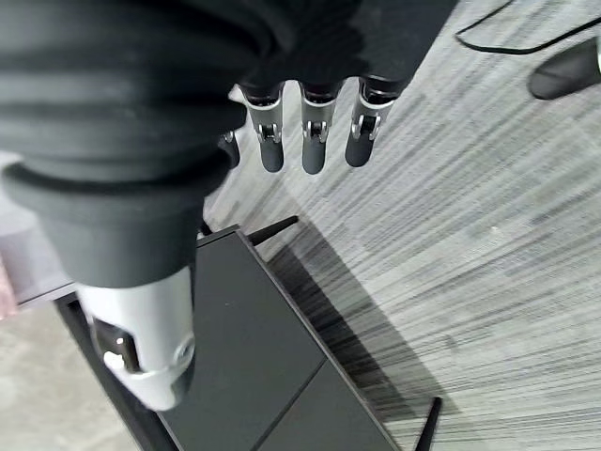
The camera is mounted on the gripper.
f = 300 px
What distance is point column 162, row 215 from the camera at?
62 millimetres
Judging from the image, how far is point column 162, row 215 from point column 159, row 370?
46 millimetres
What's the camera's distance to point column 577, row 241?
517 millimetres
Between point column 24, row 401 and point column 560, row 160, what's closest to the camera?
point column 560, row 160
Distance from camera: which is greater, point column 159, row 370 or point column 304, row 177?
point column 304, row 177
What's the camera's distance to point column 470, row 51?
518 millimetres
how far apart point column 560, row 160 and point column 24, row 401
1159 millimetres
